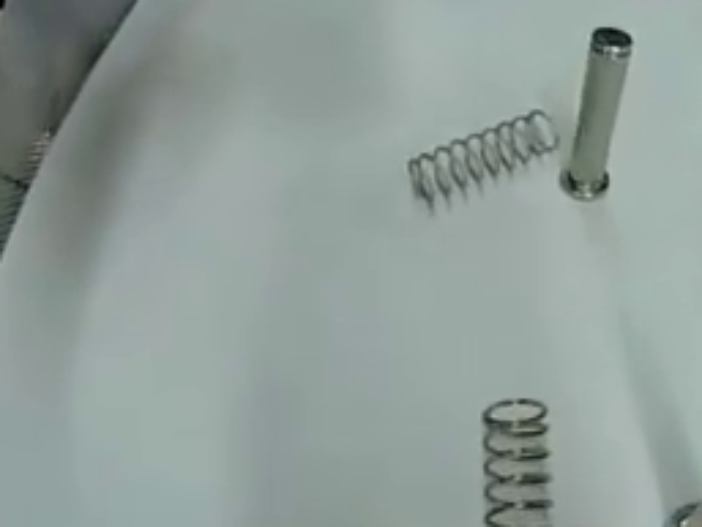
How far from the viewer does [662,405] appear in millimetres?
129

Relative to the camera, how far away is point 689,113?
19.7 cm

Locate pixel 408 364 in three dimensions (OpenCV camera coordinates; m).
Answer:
(0.015, 0.026, 0.151)

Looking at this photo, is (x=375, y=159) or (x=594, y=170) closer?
(x=594, y=170)

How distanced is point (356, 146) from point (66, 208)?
12.4 centimetres

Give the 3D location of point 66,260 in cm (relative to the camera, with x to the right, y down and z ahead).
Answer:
(-11.0, -0.3, 20.3)

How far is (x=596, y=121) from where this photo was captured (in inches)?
6.12

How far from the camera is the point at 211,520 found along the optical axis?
0.134 meters

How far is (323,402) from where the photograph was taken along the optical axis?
5.84 inches

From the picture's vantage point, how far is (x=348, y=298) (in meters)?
0.168

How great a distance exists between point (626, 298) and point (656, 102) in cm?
10.2

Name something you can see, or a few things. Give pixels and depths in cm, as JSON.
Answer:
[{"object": "spring", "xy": [517, 471], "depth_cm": 12.7}]

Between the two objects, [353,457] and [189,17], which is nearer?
[353,457]

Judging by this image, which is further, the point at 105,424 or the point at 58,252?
the point at 58,252

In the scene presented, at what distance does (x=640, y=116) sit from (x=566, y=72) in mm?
39

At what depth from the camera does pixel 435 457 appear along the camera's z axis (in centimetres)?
13.3

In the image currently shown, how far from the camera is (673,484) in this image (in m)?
0.116

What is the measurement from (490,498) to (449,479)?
0.011 metres
